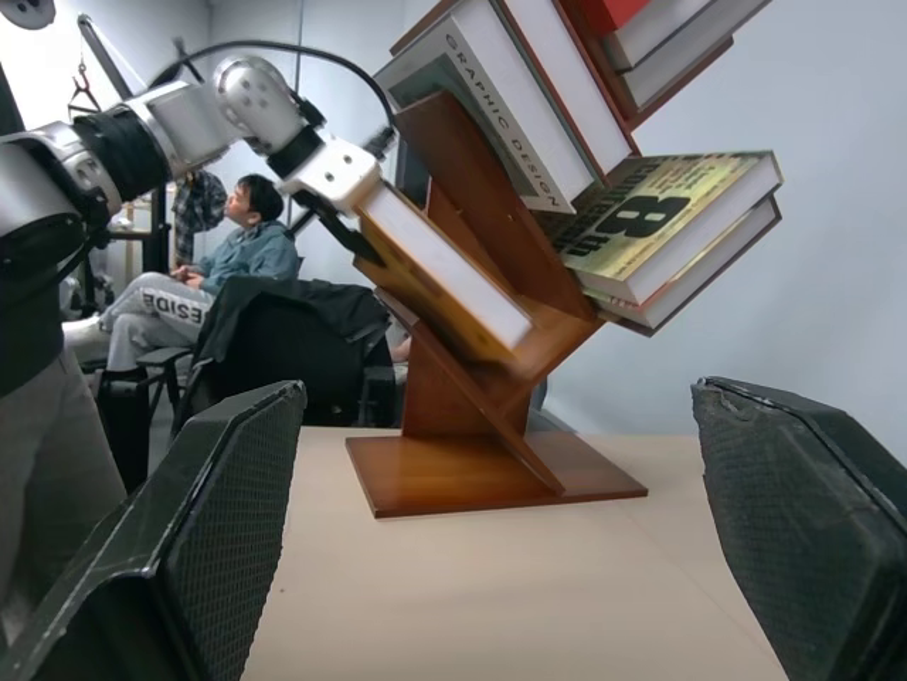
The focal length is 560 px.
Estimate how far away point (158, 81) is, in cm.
38.9
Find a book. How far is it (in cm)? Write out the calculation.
Position in the image: (669, 205)
Edge pixels: (579, 279), (725, 153)
Apparent size = √((725 − 579)² + (279 − 153)²) = 193 px
Real size ≈ 15.1 cm
Depth = focal length × real size / apparent size = 560 × 15.1 / 193 = 43.8 cm
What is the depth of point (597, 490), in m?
0.562
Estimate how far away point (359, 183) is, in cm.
40.9
